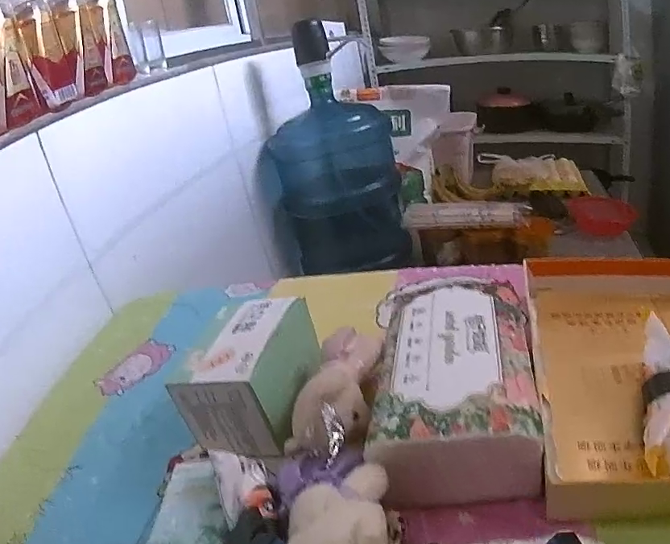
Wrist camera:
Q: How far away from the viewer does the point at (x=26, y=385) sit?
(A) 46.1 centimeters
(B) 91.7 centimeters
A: (A) 46.1 centimeters
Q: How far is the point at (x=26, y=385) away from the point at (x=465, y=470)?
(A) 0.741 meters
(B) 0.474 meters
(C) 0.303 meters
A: (B) 0.474 meters
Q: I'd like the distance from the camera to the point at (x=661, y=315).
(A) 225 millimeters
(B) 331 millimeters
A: (B) 331 millimeters
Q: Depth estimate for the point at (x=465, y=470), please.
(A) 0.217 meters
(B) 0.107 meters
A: (A) 0.217 meters
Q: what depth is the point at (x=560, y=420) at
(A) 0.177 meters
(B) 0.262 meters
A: (B) 0.262 meters
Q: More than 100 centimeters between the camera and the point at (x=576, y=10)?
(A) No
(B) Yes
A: (B) Yes
